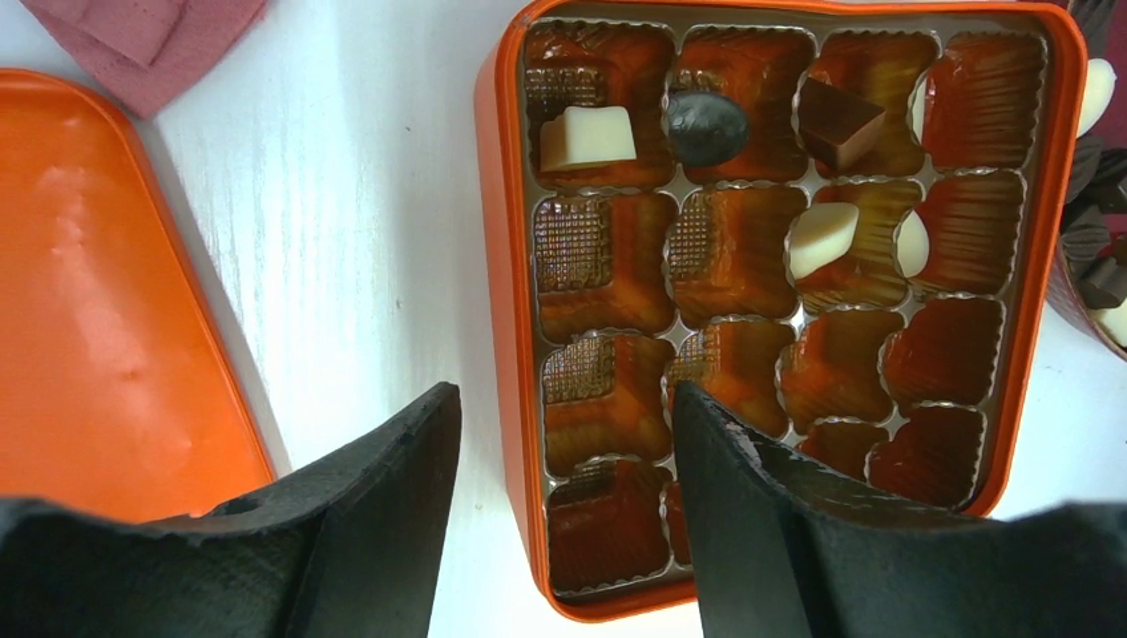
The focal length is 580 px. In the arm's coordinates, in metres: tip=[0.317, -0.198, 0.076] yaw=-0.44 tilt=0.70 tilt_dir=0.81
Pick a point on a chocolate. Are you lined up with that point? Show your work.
Chocolate: at (839, 118)
Where the gripper would land if lowered straight down: (552, 376)
Offset right in the picture: about 0.099 m
Offset up in the picture: about 0.074 m
Picture right, in the arm's axes = (cos(yaw), sin(yaw)) = (cos(-0.44), sin(-0.44)) = (0.905, -0.426)
Picture up, in the arm's axes = (-sin(yaw), cos(yaw)) = (0.426, 0.905)
Move = offset right * picture right + offset up * picture up = 0.099 * (0.905, -0.426) + 0.074 * (0.426, 0.905) = (0.121, 0.025) m
New position = tip + move = (0.317, -0.198) + (0.121, 0.025) = (0.438, -0.173) m
Distance to move = sqrt(0.121^2 + 0.025^2) = 0.124 m
Lined up (within 0.02 m)? 0.124 >= 0.02, so no
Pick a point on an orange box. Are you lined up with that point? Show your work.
Orange box: at (879, 328)
Where the gripper would land if lowered straight down: (552, 376)
Offset right in the picture: about 0.123 m
Offset up in the picture: about 0.002 m
Picture right, in the arm's axes = (cos(yaw), sin(yaw)) = (cos(-0.44), sin(-0.44)) = (0.905, -0.426)
Picture up, in the arm's axes = (-sin(yaw), cos(yaw)) = (0.426, 0.905)
Move = offset right * picture right + offset up * picture up = 0.123 * (0.905, -0.426) + 0.002 * (0.426, 0.905) = (0.112, -0.051) m
New position = tip + move = (0.317, -0.198) + (0.112, -0.051) = (0.429, -0.249) m
Distance to move = sqrt(0.112^2 + (-0.051)^2) = 0.123 m
Lined up (within 0.02 m)? 0.123 >= 0.02, so no
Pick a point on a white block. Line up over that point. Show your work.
White block: at (589, 136)
Where the gripper would land if lowered straight down: (552, 376)
Offset right in the picture: about 0.014 m
Offset up in the picture: about 0.066 m
Picture right, in the arm's axes = (cos(yaw), sin(yaw)) = (cos(-0.44), sin(-0.44)) = (0.905, -0.426)
Picture up, in the arm's axes = (-sin(yaw), cos(yaw)) = (0.426, 0.905)
Move = offset right * picture right + offset up * picture up = 0.014 * (0.905, -0.426) + 0.066 * (0.426, 0.905) = (0.041, 0.054) m
New position = tip + move = (0.317, -0.198) + (0.041, 0.054) = (0.358, -0.144) m
Distance to move = sqrt(0.041^2 + 0.054^2) = 0.068 m
Already lined up (within 0.02 m)? 0.068 >= 0.02, so no
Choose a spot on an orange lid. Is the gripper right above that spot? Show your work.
Orange lid: at (126, 425)
Where the gripper would land if lowered straight down: (552, 376)
Offset right in the picture: about -0.129 m
Offset up in the picture: about -0.020 m
Picture right, in the arm's axes = (cos(yaw), sin(yaw)) = (cos(-0.44), sin(-0.44)) = (0.905, -0.426)
Picture up, in the arm's axes = (-sin(yaw), cos(yaw)) = (0.426, 0.905)
Move = offset right * picture right + offset up * picture up = -0.129 * (0.905, -0.426) + (-0.020) * (0.426, 0.905) = (-0.125, 0.037) m
New position = tip + move = (0.317, -0.198) + (-0.125, 0.037) = (0.192, -0.161) m
Distance to move = sqrt((-0.125)^2 + 0.037^2) = 0.130 m
Lined up (within 0.02 m)? 0.130 >= 0.02, so no
